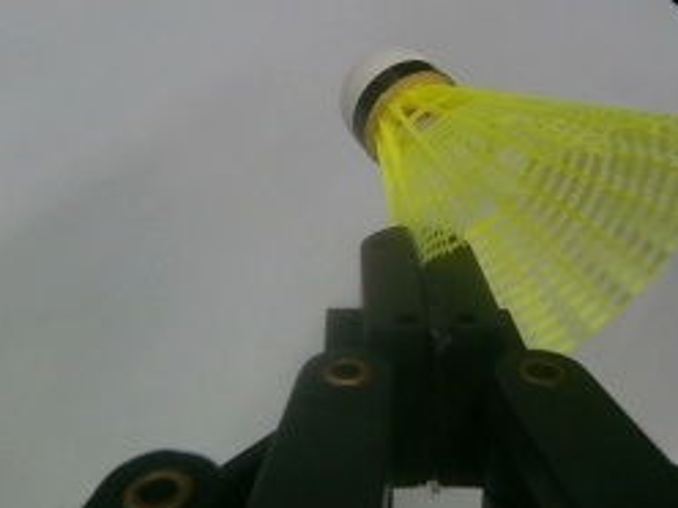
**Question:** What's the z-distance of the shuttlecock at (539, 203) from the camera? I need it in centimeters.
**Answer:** I'd estimate 10.9 centimeters.

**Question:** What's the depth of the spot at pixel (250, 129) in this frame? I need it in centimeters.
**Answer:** Its depth is about 29.3 centimeters.

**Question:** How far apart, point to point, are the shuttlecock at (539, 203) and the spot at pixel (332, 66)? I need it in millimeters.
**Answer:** Somewhere around 239 millimeters.

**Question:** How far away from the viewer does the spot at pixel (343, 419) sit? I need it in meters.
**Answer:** I'd say 0.067 meters.

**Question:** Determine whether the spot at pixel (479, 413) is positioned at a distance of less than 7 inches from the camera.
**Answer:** Yes

